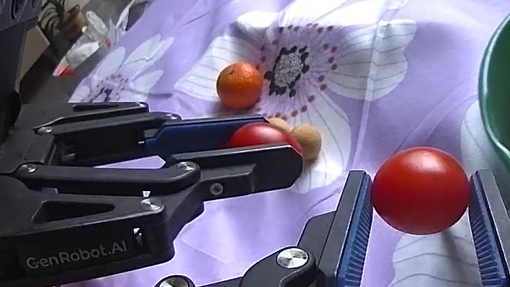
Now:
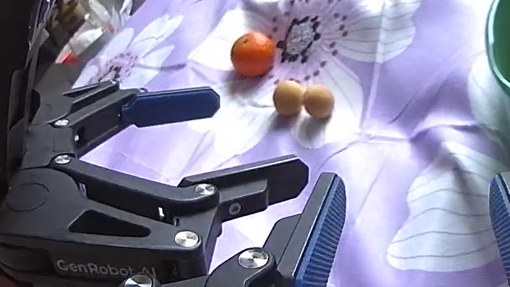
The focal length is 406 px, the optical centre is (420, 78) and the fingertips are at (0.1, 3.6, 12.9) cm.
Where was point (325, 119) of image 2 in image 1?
[312, 162]
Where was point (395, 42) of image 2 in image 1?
[386, 78]
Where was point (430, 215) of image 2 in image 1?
[416, 281]
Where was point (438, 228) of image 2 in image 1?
out of view
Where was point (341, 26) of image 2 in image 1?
[330, 58]
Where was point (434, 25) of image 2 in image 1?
[428, 61]
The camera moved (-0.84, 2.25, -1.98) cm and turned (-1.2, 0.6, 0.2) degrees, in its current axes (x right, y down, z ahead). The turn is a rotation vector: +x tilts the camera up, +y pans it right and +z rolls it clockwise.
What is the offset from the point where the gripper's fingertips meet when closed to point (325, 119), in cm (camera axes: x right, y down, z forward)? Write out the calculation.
Match in image 1: (312, 162)
Lens distortion: small
Without the rotation = (312, 162) rotated by (1.2, -0.6, -0.2) degrees = (308, 154)
Parallax in y = 154 - 119 = 35 px
Pixels from centre = 154 - 78 = 76 px
Depth = (focal length × move down - pixels from centre × move ahead) / parallax = (406 × 2.25 - 76 × (-1.98)) / 35 = (913.5 - (-150.48)) / 35 = 1063.98 / 35 = 30.4 cm
Right of the camera ≈ -7.3 cm
Down from the camera ≈ 3.1 cm
From the fingertips = (right, down, depth) - fingertips = (-7.3, 3.1, 30.4) - (0.1, 3.6, 12.9) = (-7.4, -0.5, 17.5) cm
Would closing now pinch that exact spot? no
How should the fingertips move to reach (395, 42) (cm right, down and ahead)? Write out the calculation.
Match in image 1: (386, 78)
Lens distortion: small
Without the rotation = (386, 78) rotated by (1.2, -0.6, -0.2) degrees = (382, 70)
Parallax in y = 70 - 42 = 28 px
Pixels from centre = 70 - 78 = -8 px
Depth = (focal length × move down - pixels from centre × move ahead) / parallax = (406 × 2.25 - (-8) × (-1.98)) / 28 = (913.5 - 15.84) / 28 = 897.66 / 28 = 32.1 cm
Right of the camera = (x - centre x) × depth / focal length = (395 - 420) × 32.1 / 406 = -2.0 cm
Down from the camera = (y - centre y) × depth / focal length = (42 - 78) × 32.1 / 406 = -2.8 cm
From the fingertips = (right, down, depth) - fingertips = (-2.0, -2.8, 32.1) - (0.1, 3.6, 12.9) = (-2.1, -6.4, 19.2) cm
Would closing now pinch that exact spot? no
